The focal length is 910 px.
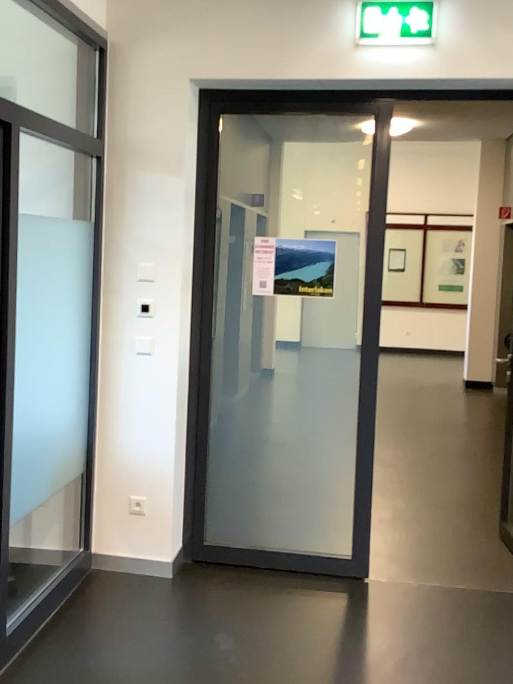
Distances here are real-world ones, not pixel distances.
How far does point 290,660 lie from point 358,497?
1.15 meters

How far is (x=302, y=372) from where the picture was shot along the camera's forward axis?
478 cm

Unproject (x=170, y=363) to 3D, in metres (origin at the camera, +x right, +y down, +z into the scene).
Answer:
(-0.42, 0.11, 4.40)

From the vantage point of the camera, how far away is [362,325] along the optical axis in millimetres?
4533

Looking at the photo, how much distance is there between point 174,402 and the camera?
14.5 ft

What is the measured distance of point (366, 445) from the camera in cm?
463

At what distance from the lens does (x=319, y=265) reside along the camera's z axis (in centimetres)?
464

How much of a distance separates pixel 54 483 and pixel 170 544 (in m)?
0.65

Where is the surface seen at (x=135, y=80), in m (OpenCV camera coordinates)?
(-0.59, -1.26, 4.34)

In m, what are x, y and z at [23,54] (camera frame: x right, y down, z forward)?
(-1.13, -1.39, 4.31)

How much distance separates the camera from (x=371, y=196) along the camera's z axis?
4.53m

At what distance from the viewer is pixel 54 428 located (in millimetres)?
4336

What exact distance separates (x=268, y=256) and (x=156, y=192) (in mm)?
682

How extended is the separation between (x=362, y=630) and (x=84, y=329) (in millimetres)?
1933

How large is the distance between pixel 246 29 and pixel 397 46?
0.70 meters

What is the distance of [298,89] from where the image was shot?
432cm

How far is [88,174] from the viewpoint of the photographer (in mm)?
4441
